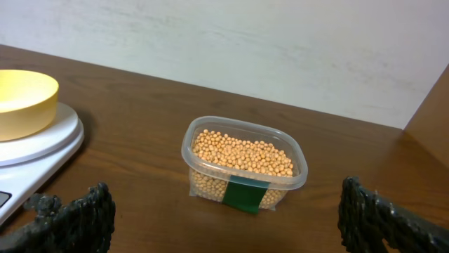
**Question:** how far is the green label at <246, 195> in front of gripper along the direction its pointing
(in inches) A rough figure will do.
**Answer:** Estimated 6 inches.

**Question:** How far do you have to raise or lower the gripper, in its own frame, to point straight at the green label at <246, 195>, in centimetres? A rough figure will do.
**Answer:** It's 12 centimetres down.

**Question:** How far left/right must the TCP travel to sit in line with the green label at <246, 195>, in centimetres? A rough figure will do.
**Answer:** Maybe 3 centimetres to the right.

